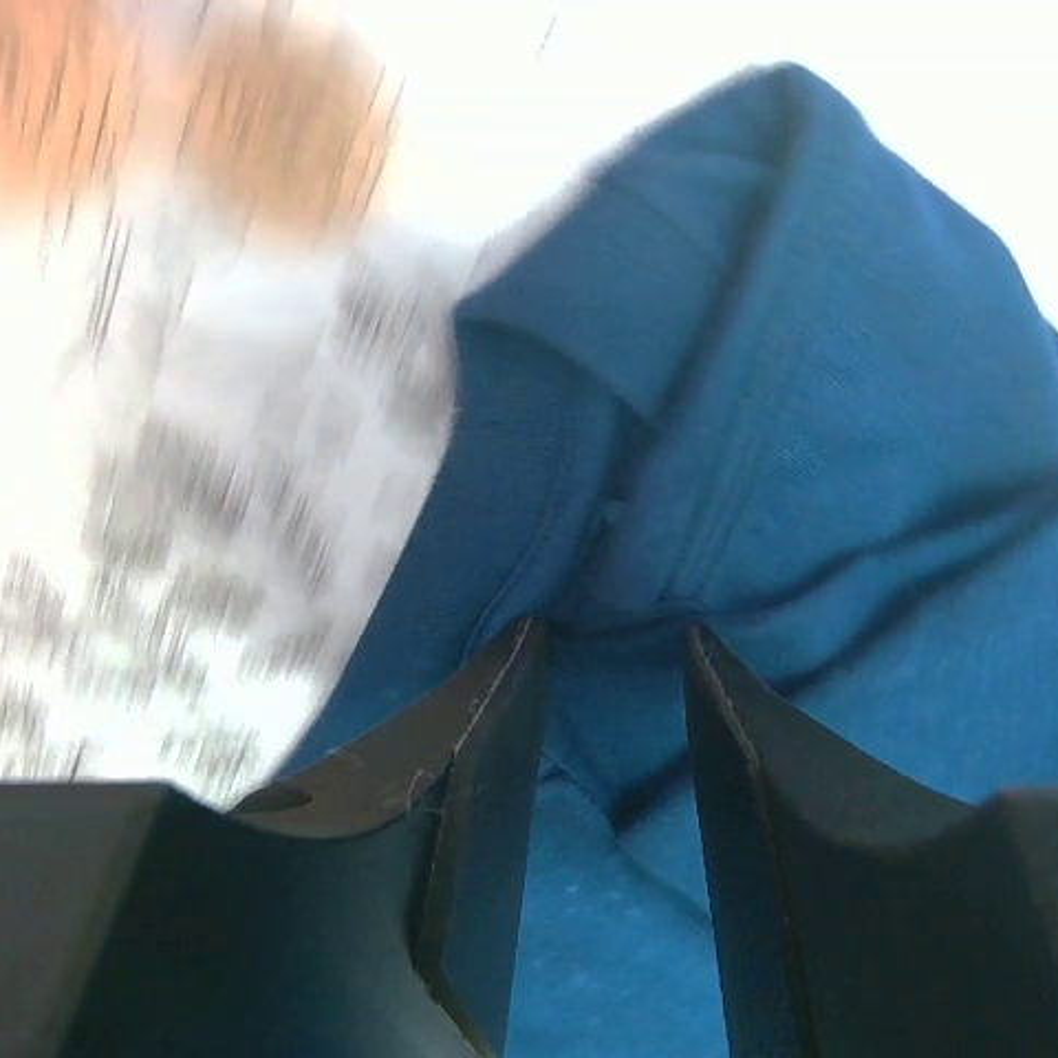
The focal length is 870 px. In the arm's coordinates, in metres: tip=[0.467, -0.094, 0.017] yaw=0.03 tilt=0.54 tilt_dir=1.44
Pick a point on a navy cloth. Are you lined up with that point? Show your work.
Navy cloth: pixel (776, 406)
Spot straight below the gripper: (605, 631)
Gap right in the picture ≈ 0.028 m
Gap up in the picture ≈ 0.039 m
Picture right, in the arm's axes = (cos(yaw), sin(yaw)) = (cos(0.03), sin(0.03)) = (1.000, 0.030)
Picture up, in the arm's axes = (-sin(yaw), cos(yaw)) = (-0.030, 1.000)
Move = gap right · picture right + gap up · picture up = 0.028 · (1.000, 0.030) + 0.039 · (-0.030, 1.000) = (0.027, 0.040) m
New position = tip + move = (0.467, -0.094) + (0.027, 0.040) = (0.494, -0.054) m
Distance to move = √(0.027² + 0.040²) = 0.048 m
Lined up (within 0.02 m)? 0.048 ≥ 0.02, so no
